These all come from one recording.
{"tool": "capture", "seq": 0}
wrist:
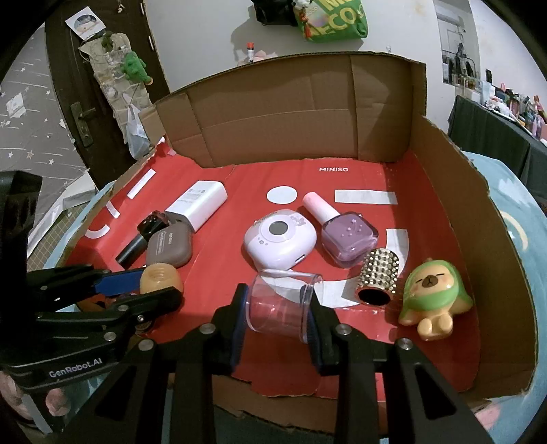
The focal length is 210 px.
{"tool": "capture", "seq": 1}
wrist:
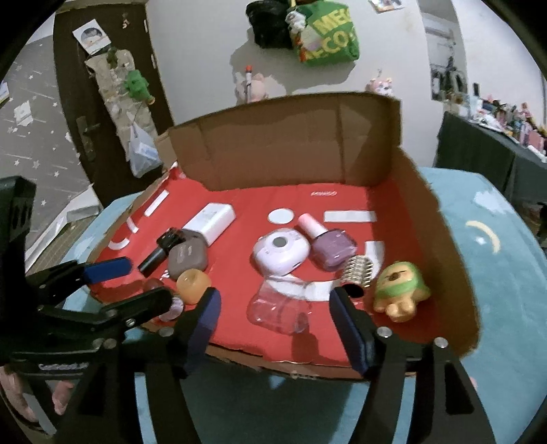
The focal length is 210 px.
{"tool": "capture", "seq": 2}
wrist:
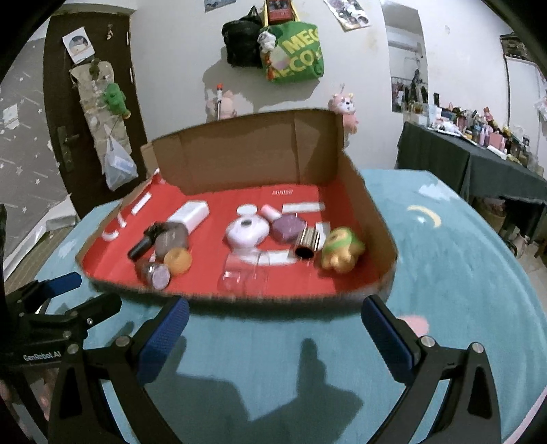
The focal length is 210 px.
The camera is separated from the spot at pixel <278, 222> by 25.4 cm.
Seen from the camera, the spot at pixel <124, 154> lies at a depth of 93.2 cm.
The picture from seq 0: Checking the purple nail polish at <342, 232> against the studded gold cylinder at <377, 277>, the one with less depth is the studded gold cylinder.
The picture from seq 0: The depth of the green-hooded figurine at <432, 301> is 8.2 cm.
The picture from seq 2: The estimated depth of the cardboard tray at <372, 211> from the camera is 16.9 cm.
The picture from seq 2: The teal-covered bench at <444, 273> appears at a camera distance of 18.0 cm.
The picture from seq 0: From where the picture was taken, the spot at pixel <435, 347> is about 8.5 cm away.
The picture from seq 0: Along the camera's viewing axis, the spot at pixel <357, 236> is 13.6 cm out.
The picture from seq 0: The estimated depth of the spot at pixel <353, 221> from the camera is 14.6 cm.
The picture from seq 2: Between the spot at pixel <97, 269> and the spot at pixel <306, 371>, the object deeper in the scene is the spot at pixel <97, 269>.
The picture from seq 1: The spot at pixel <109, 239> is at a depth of 21.1 cm.
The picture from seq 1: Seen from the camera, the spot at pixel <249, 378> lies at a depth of 13.1 cm.
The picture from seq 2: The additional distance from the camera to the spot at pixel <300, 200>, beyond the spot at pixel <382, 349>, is 25.4 cm.
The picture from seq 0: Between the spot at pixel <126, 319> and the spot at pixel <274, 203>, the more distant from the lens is the spot at pixel <274, 203>.
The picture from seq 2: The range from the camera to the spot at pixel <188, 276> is 22.4 cm.
